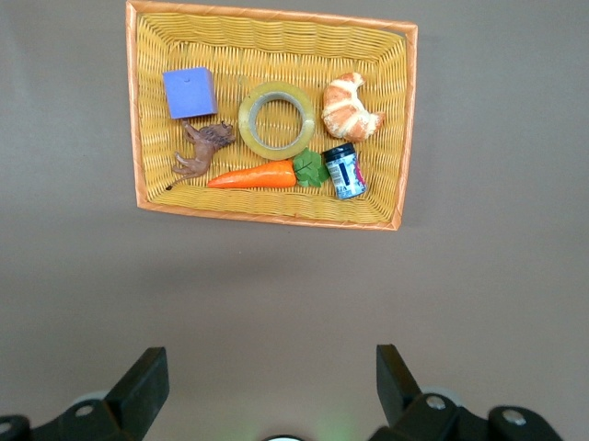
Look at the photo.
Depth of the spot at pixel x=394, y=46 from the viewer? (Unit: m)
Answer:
Depth: 0.494 m.
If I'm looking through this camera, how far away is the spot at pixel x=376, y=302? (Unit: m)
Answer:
Around 0.611 m.
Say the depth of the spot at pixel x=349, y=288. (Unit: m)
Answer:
Depth: 0.607 m.
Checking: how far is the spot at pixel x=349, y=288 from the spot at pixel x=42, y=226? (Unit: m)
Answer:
Around 0.529 m.
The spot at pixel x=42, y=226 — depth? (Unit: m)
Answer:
Approximately 0.597 m.
